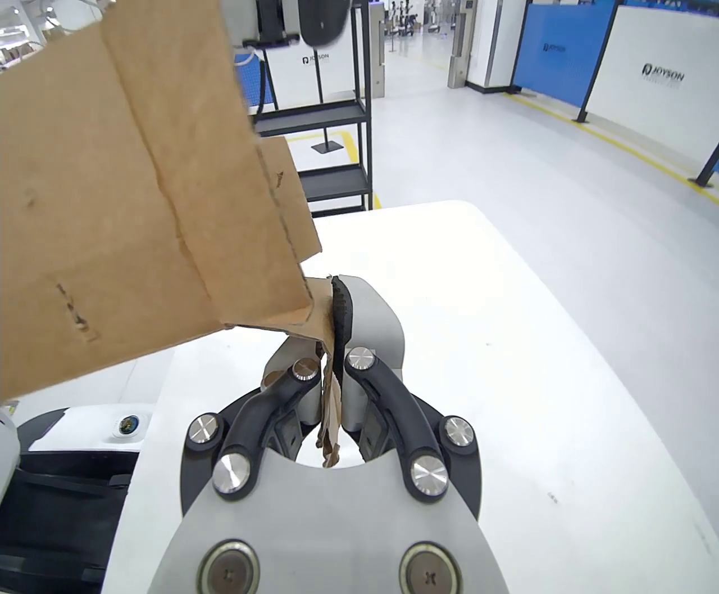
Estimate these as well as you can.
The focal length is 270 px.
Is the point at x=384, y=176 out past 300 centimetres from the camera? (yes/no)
No.

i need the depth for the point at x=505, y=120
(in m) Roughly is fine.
Roughly 2.79 metres.

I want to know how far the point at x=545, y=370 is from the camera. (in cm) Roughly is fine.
Around 33 centimetres.

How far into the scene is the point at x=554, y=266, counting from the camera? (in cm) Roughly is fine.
It's about 133 centimetres away.

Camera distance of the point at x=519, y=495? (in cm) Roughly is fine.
It's about 25 centimetres away.

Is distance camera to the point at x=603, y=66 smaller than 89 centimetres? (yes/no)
No.

